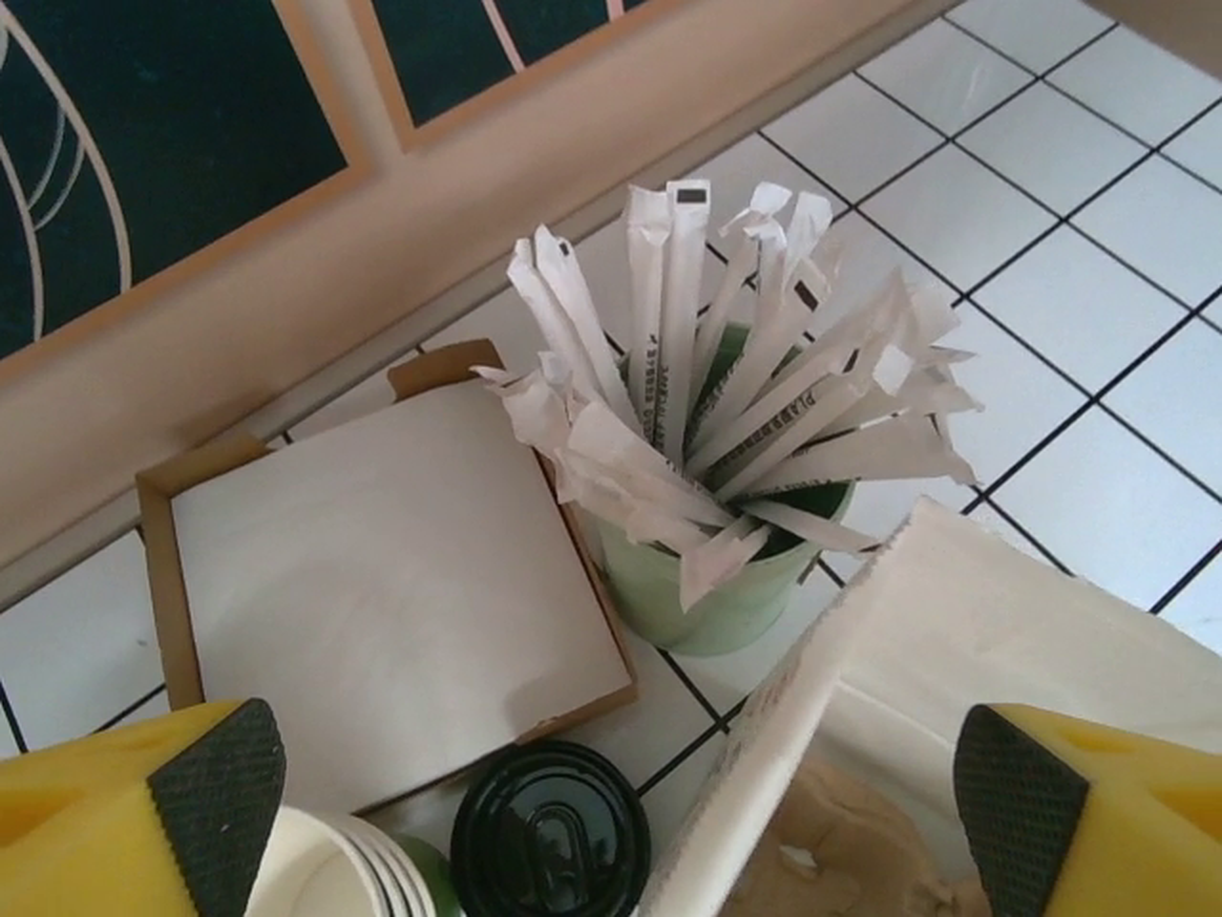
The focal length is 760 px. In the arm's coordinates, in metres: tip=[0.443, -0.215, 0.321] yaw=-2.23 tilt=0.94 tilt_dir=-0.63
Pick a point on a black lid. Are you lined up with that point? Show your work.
Black lid: pixel (548, 841)
Going straight down, the gripper lands at: (634, 823)
Gap right in the image ≈ -0.040 m
Gap up in the image ≈ -0.007 m
Image right, in the arm's axes = (cos(yaw), sin(yaw)) = (cos(-2.23), sin(-2.23)) = (-0.612, -0.790)
Image up, in the arm's axes = (-sin(yaw), cos(yaw)) = (0.790, -0.612)
Move = gap right · image right + gap up · image up = -0.040 · (-0.612, -0.790) + (-0.007) · (0.790, -0.612) = (0.019, 0.036) m
Goal = tip + move = (0.443, -0.215) + (0.019, 0.036) = (0.462, -0.179) m
Distance to move = √(0.019² + 0.036²) = 0.041 m
Lined up (within 0.02 m)? 0.041 ≥ 0.02, so no
